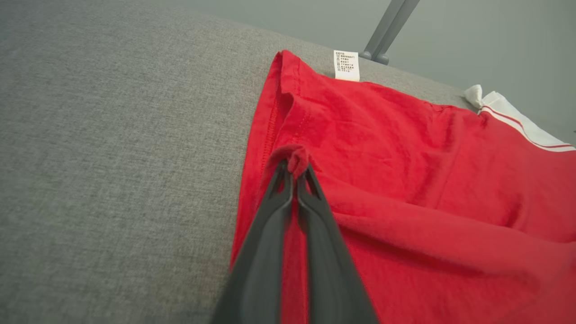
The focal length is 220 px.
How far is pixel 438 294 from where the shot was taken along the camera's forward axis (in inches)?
4.66

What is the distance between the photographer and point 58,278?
82mm

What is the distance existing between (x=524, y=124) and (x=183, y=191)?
15.34 inches

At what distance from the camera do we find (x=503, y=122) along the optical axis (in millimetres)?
245

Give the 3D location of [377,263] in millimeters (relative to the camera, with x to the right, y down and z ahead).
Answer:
(49, 54, 121)

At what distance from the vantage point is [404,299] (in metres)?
0.114

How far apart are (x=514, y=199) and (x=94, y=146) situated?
303mm

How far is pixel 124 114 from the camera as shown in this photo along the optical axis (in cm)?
13.0

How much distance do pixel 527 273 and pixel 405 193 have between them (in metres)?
0.089

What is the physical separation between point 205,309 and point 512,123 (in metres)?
0.359

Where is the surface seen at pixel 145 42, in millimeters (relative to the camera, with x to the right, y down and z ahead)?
(-118, -103, 175)

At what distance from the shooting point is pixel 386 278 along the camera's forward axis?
11.8 centimetres

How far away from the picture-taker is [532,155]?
0.742 ft

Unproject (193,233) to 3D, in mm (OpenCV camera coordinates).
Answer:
(-46, 31, 105)

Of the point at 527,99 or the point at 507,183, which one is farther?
the point at 527,99

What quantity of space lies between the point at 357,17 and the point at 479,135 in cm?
39.3

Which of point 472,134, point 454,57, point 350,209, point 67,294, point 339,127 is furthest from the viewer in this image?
point 454,57

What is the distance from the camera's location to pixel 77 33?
16.0 centimetres

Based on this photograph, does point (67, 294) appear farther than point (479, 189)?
No

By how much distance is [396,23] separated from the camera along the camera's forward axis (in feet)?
1.620

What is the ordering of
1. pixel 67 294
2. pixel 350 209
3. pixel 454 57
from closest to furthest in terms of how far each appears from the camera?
pixel 67 294 < pixel 350 209 < pixel 454 57

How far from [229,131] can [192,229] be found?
0.218 ft

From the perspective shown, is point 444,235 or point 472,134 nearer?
point 444,235
